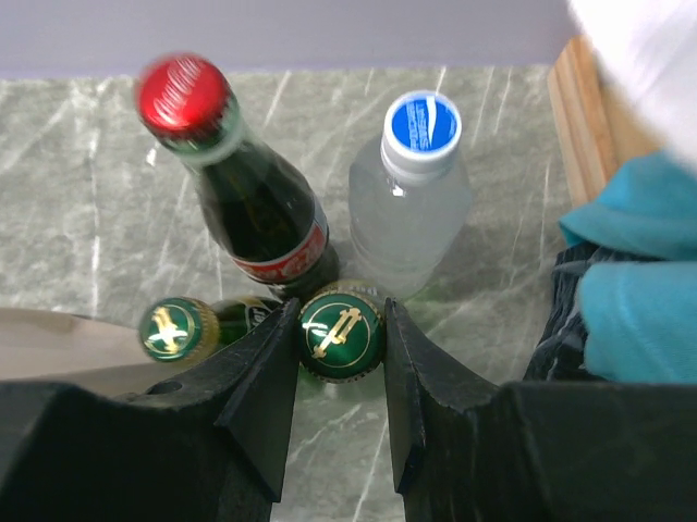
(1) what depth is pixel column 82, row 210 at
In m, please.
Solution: 0.383
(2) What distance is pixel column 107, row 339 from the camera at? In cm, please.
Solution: 34.0
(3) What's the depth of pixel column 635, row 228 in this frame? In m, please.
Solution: 0.231
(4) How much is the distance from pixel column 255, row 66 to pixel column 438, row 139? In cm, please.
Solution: 32.2
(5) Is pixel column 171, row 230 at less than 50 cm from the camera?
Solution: yes
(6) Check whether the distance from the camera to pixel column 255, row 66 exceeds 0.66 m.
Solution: no
